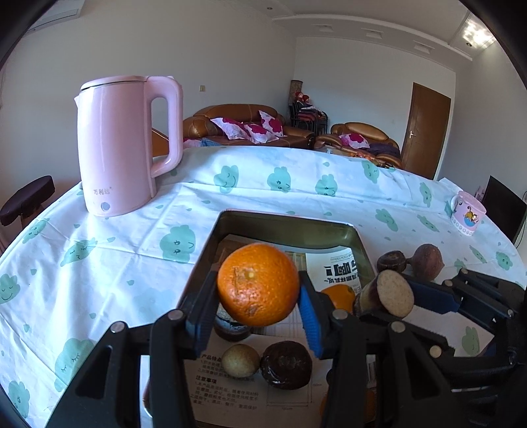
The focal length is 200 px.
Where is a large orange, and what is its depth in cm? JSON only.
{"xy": [259, 284], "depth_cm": 9.3}
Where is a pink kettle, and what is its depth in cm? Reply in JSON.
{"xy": [119, 170], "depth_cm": 24.2}
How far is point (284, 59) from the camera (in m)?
3.068
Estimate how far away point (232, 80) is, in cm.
243.7
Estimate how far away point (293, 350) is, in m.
0.115
